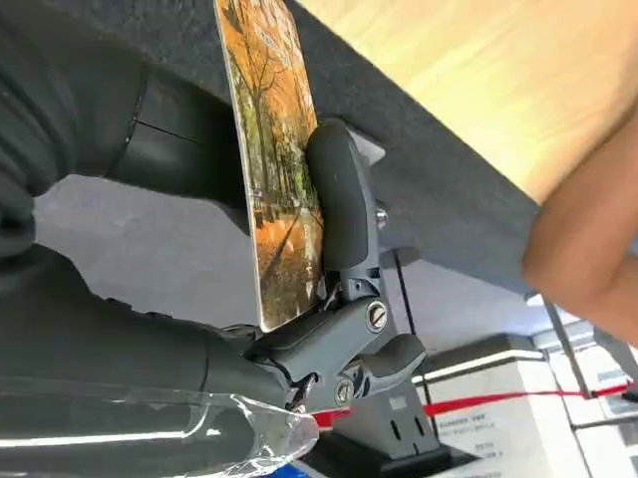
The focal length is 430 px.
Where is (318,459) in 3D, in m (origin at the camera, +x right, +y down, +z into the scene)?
(0.000, 0.517, 1.002)

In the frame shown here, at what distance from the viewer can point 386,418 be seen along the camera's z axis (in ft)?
3.474

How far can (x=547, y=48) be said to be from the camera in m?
0.262

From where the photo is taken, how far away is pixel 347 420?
1096 millimetres

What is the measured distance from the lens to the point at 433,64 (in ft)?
0.842

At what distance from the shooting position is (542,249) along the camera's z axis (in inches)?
17.87

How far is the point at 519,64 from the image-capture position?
0.887 feet

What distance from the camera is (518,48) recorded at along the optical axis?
0.258 metres

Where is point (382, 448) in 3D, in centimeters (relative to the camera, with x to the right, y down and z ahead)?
(14.9, 49.1, 99.7)

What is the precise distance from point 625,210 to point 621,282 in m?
0.113

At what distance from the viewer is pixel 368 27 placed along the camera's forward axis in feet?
0.742

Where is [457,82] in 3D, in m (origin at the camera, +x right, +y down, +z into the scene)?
(0.089, -0.101, 0.274)

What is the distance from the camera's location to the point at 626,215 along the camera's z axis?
37.4cm
